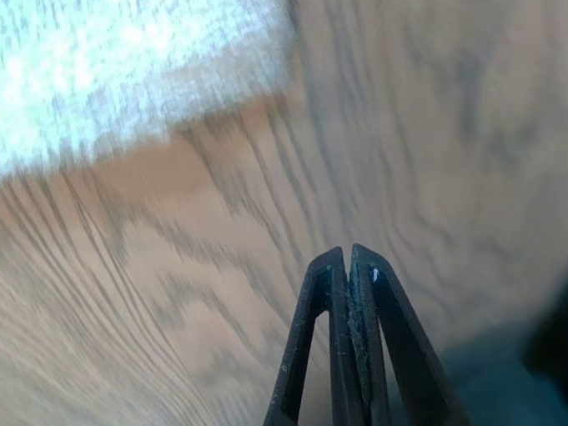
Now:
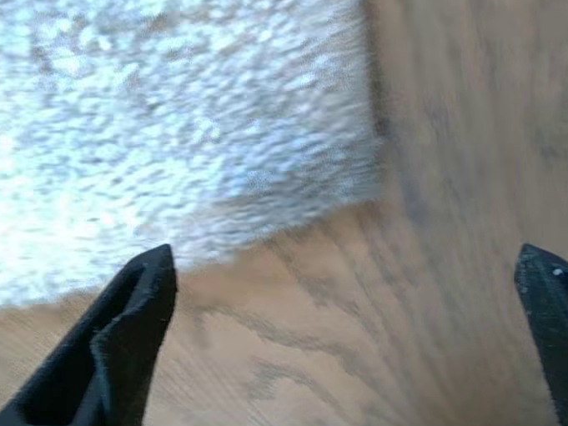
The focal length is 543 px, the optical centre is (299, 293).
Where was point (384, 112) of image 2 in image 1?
[299, 5]
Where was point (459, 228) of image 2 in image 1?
[351, 130]
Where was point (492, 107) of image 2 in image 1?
[378, 11]
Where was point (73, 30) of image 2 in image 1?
out of view
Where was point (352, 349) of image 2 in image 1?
[259, 264]
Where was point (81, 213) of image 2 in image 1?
[36, 80]
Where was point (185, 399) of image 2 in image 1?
[98, 332]
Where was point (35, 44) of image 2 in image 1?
out of view
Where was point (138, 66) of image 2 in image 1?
out of view
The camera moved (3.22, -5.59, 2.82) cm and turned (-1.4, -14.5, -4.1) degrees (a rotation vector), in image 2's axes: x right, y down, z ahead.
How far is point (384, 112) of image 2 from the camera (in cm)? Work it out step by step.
Match in image 1: (299, 5)
Lens distortion: small
Corrected for the turn = (299, 5) rotated by (1.4, 14.5, 4.1) degrees = (463, -18)
Disparity in y = -18 − 112 = -130 px
Pixels from centre = -18 − 293 = -311 px
Depth = (focal length × move down − pixels from centre × move ahead) ÷ disparity = (543 × (-5.59) − (-311) × 2.82) ÷ (-130) = (-3035.37 − (-877.02)) ÷ (-130) = -2158.35 ÷ (-130) = 16.6 cm
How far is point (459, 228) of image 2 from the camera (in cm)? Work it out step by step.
Match in image 1: (351, 130)
Lens distortion: small
Corrected for the turn = (351, 130) rotated by (1.4, 14.5, 4.1) degrees = (510, 114)
Disparity in y = 114 − 228 = -114 px
Pixels from centre = 114 − 293 = -179 px
Depth = (focal length × move down − pixels from centre × move ahead) ÷ disparity = (543 × (-5.59) − (-179) × 2.82) ÷ (-114) = (-3035.37 − (-504.78)) ÷ (-114) = -2530.59 ÷ (-114) = 22.2 cm
